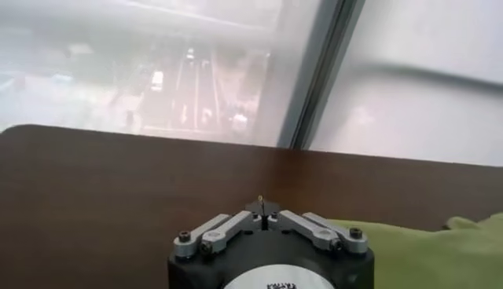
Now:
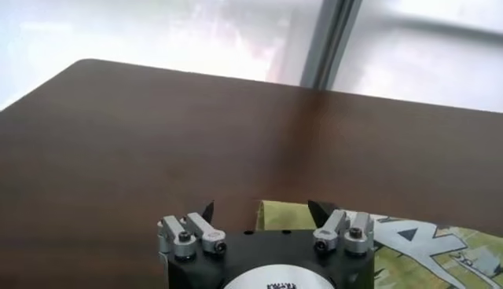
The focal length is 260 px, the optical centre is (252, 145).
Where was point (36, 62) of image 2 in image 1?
out of view
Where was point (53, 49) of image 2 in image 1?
out of view
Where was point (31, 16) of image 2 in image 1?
out of view
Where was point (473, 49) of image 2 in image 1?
out of view
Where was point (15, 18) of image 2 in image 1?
out of view
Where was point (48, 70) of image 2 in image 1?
out of view
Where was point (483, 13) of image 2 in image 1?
out of view
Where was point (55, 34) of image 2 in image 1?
out of view
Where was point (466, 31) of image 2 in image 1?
out of view
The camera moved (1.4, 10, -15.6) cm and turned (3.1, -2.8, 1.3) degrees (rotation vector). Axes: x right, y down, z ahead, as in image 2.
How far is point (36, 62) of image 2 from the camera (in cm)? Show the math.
Same point in image 1: out of view, so can't triangulate
Estimated depth ≈ 64.6 cm
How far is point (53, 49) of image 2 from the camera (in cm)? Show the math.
Same point in image 1: out of view, so can't triangulate
Estimated depth ≈ 63.3 cm
